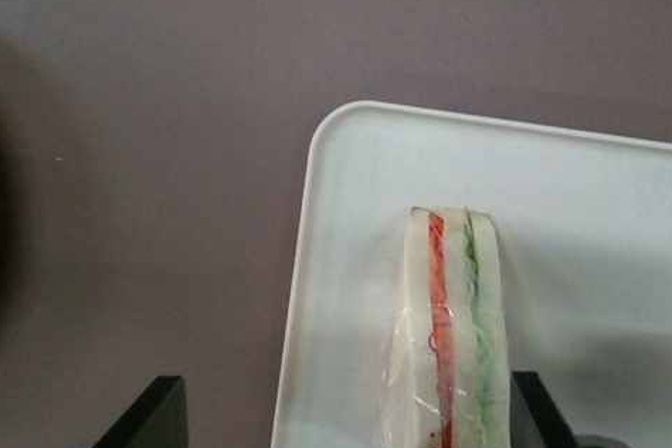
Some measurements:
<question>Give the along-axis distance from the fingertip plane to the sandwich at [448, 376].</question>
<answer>I'd say 6.3 cm.</answer>
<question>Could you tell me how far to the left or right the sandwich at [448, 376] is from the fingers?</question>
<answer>Roughly 3.9 cm right for the sandwich at [448, 376].</answer>
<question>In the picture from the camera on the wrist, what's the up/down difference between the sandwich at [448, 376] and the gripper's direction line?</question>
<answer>That's 4.2 cm down, gripper frame.</answer>
